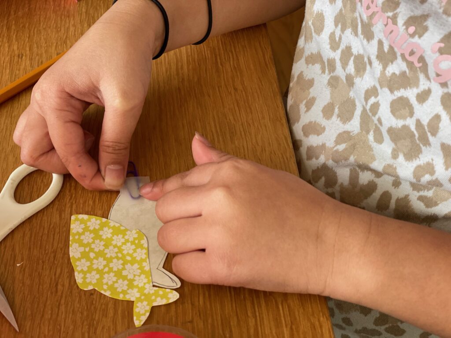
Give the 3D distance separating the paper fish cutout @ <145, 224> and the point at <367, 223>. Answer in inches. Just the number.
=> 5.2
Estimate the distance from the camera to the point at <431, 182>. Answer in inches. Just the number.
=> 14.7
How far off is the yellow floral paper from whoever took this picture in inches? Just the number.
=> 14.3
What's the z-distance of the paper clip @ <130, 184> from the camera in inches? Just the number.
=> 15.6
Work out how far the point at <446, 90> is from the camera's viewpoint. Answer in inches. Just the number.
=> 14.0
